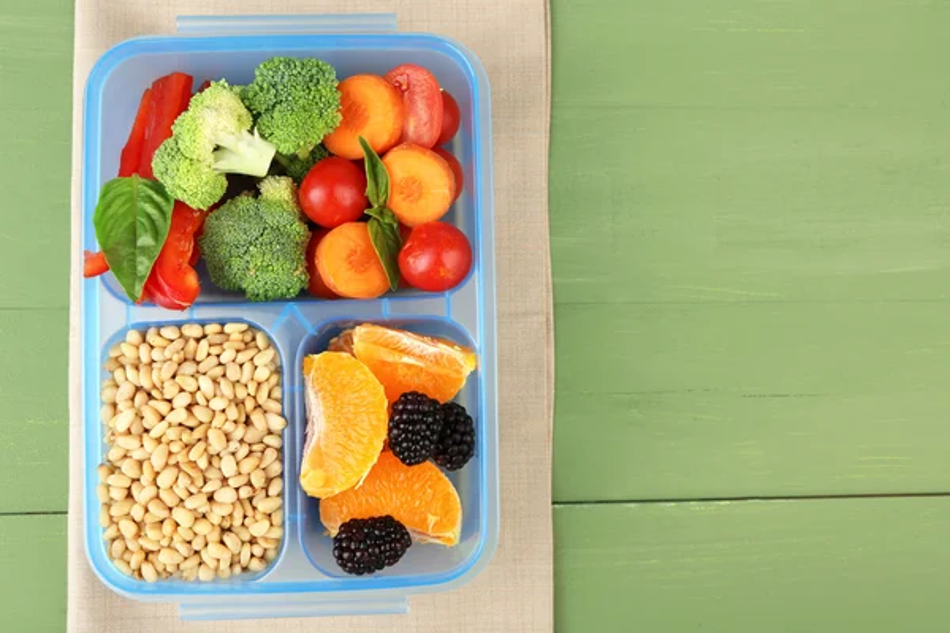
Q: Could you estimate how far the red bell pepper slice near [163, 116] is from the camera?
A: 0.545 m.
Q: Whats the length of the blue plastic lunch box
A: 0.237 m.
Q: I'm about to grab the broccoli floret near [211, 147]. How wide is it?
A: 0.043 m.
